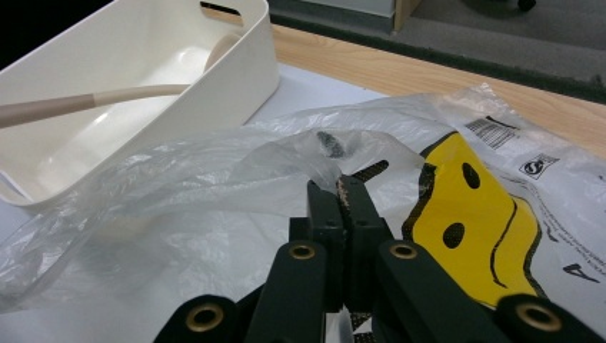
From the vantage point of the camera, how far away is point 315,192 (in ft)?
0.32

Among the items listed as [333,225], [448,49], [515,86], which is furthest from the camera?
[448,49]

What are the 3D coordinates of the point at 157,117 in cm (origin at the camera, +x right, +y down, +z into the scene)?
(-10.8, -4.0, 23.1)

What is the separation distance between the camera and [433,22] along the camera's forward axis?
1.41 meters

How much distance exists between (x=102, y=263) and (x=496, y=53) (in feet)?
4.79

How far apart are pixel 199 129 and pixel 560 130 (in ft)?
1.14

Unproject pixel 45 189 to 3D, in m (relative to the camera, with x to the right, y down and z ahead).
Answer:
(-0.278, 0.020, 0.333)

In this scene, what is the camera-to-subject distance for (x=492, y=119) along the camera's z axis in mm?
293

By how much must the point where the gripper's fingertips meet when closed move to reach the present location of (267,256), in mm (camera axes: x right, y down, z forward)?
(-36, 60, 130)

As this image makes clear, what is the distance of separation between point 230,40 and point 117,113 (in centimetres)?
16.8

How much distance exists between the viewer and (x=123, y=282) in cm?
25.8

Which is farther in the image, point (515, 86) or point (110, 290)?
point (515, 86)

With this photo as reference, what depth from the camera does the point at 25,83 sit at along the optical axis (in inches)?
12.47

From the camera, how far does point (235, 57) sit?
0.27 m

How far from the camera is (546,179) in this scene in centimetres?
24.4

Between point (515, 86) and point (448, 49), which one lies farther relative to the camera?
point (448, 49)

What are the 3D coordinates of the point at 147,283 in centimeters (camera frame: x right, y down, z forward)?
(-12.8, 9.3, 25.5)

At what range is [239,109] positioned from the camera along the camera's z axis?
31.5 centimetres

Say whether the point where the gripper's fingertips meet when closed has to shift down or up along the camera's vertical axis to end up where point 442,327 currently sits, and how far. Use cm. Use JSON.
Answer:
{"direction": "down", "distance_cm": 1.8}

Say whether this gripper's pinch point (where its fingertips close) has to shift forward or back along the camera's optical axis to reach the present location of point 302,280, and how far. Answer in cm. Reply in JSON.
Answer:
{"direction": "back", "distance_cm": 5.3}

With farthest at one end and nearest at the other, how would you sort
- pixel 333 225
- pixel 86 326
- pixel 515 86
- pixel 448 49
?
pixel 448 49
pixel 515 86
pixel 86 326
pixel 333 225

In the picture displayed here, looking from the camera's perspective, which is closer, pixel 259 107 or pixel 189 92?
pixel 189 92

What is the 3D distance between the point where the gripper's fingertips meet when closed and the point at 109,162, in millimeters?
175

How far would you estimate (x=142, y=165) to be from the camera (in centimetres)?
22.0

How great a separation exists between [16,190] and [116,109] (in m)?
0.16

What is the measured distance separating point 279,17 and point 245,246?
1.64 metres

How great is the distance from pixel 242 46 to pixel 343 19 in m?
1.41
